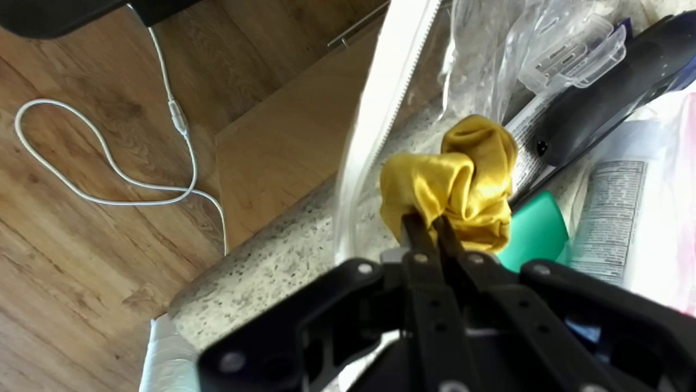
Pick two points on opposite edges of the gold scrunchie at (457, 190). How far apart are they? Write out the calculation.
Real size: about 5.3 cm
Opposite edges: (379, 174), (513, 187)
Apparent size = sqrt((513 - 379)^2 + (187 - 174)^2) = 135 px
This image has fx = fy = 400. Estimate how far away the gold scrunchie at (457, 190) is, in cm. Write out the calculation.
Depth = focal length * real size / apparent size = 400 * 5.3 / 135 = 15.7 cm
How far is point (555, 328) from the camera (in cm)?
8.9
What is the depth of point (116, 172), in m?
0.95
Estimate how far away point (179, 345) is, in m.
0.97
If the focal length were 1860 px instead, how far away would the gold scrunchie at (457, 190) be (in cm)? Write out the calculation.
Depth = focal length * real size / apparent size = 1860 * 5.3 / 135 = 73.0 cm
